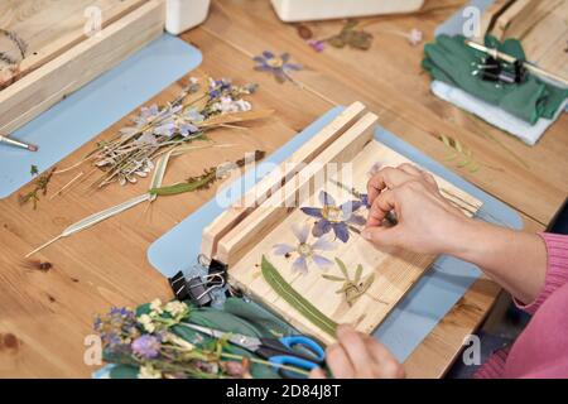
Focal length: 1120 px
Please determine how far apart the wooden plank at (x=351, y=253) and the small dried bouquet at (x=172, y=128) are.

approx 0.29 m

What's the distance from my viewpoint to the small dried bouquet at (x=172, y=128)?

It's roughly 1.44 m from the lens.

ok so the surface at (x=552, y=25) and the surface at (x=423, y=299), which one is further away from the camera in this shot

The surface at (x=552, y=25) is the farther one.

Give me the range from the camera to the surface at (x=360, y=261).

Its depth is about 1.34 m.

